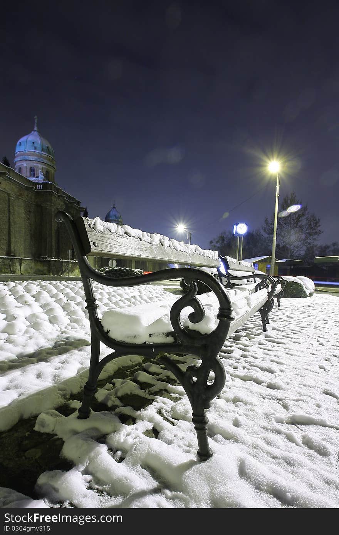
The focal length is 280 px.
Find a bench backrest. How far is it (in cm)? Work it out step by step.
Position in the image: (138, 245)
Edge pixels: (79, 233), (218, 261)
Apparent span = √((218 − 79)² + (261 − 233)²) = 142 px
Real span ≈ 90.0 cm
Depth = focal length × real span ÷ apparent span = 280 × 90.0 ÷ 142 = 177.5 cm
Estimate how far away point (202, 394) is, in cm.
148.0
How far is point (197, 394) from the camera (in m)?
1.48
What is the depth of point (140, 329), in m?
1.57
